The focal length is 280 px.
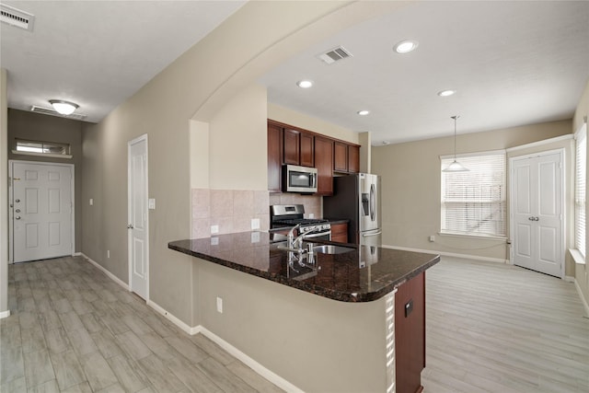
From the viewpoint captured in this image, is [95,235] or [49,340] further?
[95,235]

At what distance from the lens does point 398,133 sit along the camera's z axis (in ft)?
18.8

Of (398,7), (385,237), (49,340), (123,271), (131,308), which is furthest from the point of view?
(385,237)

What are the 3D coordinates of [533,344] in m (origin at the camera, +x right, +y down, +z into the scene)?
(2.08, 1.29, 2.42)

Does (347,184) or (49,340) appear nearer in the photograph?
(49,340)

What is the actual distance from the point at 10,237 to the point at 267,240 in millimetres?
5518

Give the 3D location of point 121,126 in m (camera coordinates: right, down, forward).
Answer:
(-2.45, -0.99, 3.94)

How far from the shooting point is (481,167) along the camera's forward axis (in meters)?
5.68

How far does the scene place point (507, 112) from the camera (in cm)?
430

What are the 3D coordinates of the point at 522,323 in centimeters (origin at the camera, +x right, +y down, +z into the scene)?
(231, 129, 283)

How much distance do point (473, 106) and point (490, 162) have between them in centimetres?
219

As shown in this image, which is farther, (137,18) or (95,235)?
(95,235)

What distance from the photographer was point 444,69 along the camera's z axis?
9.23 ft

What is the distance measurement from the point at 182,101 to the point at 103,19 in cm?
80

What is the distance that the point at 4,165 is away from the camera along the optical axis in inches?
116

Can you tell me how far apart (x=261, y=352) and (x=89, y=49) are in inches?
117

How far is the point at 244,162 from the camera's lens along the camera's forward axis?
3.03 metres

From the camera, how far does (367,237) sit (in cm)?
501

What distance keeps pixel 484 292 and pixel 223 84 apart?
410 cm

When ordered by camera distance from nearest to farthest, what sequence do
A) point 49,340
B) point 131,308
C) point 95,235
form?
point 49,340, point 131,308, point 95,235

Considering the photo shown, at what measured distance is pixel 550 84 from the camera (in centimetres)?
320

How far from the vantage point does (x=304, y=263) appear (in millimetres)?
1690

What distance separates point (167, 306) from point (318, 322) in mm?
2017
